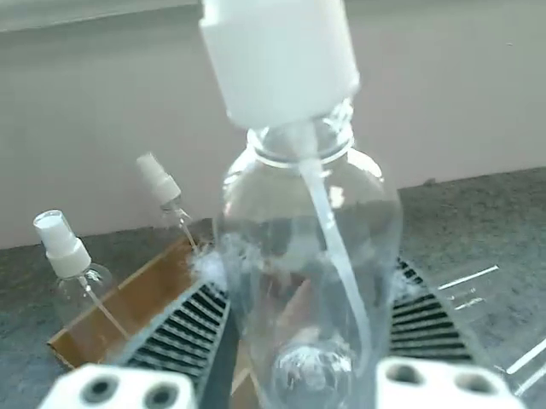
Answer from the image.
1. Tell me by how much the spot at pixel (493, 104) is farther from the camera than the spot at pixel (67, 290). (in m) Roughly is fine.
Around 0.19 metres.
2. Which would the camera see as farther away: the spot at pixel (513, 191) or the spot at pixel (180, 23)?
The spot at pixel (513, 191).
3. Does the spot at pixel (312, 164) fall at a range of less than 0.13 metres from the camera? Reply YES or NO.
YES.
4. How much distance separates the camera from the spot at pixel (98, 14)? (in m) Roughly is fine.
Around 0.36 metres.
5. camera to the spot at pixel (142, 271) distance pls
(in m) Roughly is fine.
Around 0.35 metres.
